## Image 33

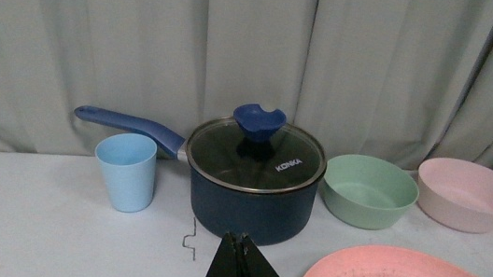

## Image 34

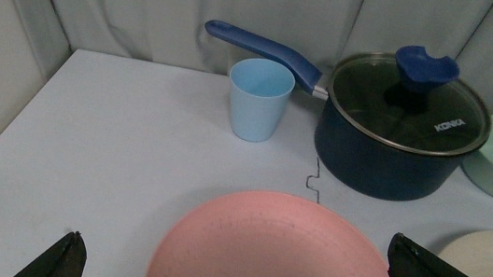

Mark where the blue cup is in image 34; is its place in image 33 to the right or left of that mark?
Left
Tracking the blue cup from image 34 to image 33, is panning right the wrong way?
Yes
